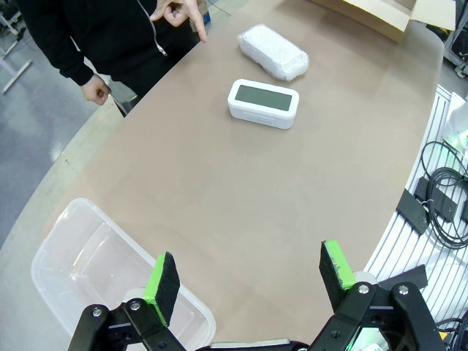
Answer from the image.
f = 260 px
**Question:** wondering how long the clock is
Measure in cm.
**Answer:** 13.6

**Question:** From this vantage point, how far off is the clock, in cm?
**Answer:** 49.5

